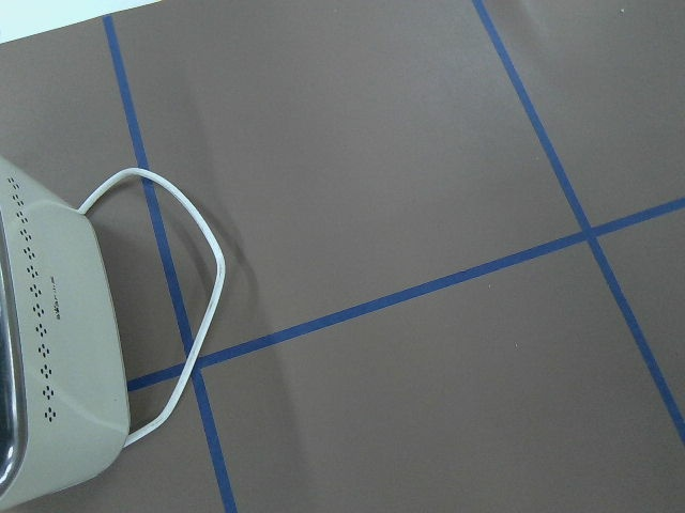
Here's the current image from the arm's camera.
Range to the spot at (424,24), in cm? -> 56.6 centimeters.
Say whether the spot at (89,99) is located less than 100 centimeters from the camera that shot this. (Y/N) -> Y.
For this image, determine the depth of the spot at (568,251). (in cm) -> 50.1 centimeters.
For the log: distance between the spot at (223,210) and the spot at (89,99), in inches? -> 7.4 inches.
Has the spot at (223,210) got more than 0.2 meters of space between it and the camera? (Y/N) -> Y.
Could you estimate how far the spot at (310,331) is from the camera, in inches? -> 18.6 inches.
